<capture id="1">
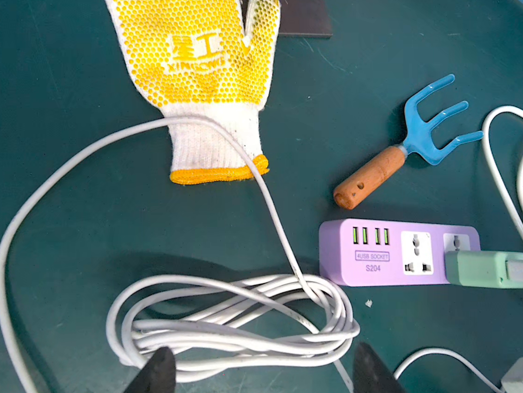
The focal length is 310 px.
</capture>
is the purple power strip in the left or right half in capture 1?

right

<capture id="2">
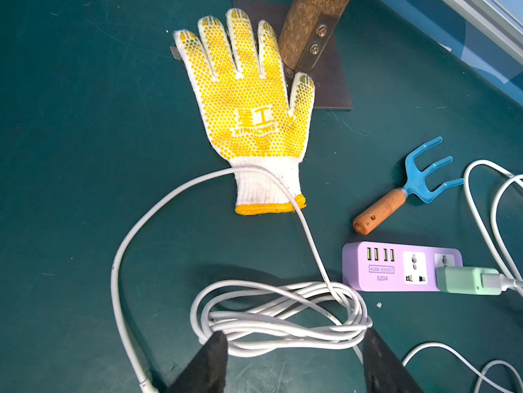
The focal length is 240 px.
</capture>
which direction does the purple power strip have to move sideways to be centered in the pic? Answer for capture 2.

left

